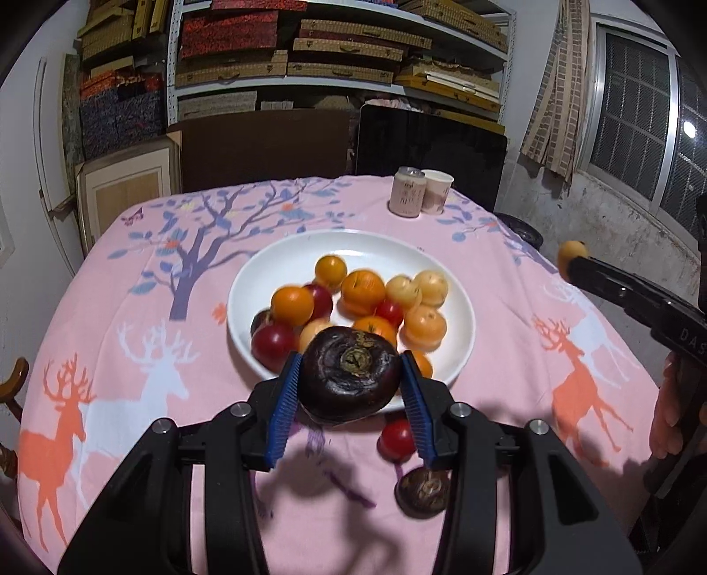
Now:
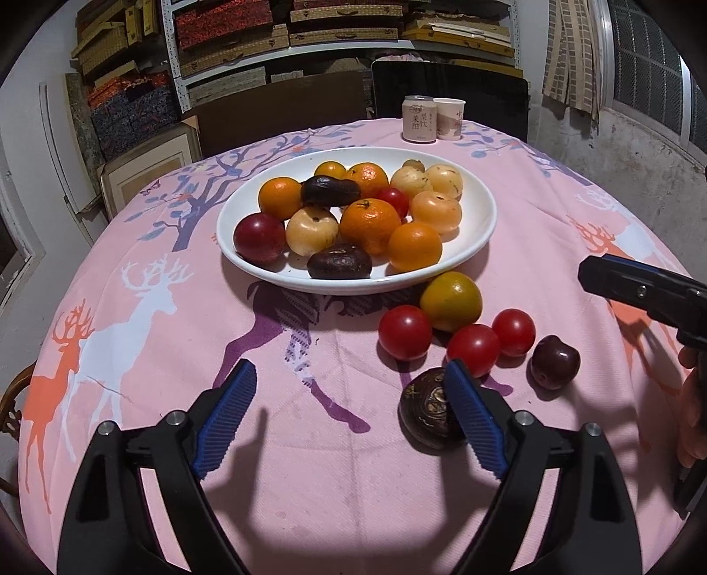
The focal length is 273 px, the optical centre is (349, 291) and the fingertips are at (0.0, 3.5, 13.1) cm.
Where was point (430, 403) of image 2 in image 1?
[420, 492]
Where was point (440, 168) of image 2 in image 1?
[431, 276]
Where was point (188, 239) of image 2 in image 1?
[185, 307]
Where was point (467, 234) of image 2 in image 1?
[450, 349]
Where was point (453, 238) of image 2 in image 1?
[437, 348]
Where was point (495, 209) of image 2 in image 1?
[474, 328]
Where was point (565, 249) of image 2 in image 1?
[526, 354]
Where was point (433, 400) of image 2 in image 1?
[422, 489]
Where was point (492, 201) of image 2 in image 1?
[472, 317]
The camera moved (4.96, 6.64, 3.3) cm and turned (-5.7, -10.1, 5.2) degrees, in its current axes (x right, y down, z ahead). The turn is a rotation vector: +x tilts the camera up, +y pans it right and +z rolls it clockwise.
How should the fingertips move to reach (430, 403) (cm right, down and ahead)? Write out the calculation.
In image 1: (420, 492)
Lens distortion: too large to triangulate
Depth by eye ≈ 11.4 cm
Right of the camera ≈ 3.7 cm
Down from the camera ≈ 5.1 cm
Offset = (right, down, depth) - fingertips = (3.7, 5.1, 11.4) - (0.0, 3.5, 13.1) = (3.7, 1.6, -1.7) cm
Would closing now pinch that exact spot? maybe
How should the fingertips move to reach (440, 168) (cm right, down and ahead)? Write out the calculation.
In image 1: (431, 276)
Lens distortion: too large to triangulate
Depth by eye ≈ 24.2 cm
Right of the camera ≈ 9.1 cm
Down from the camera ≈ -12.3 cm
Offset = (right, down, depth) - fingertips = (9.1, -12.3, 24.2) - (0.0, 3.5, 13.1) = (9.1, -15.8, 11.1) cm
Would closing now pinch that exact spot? no
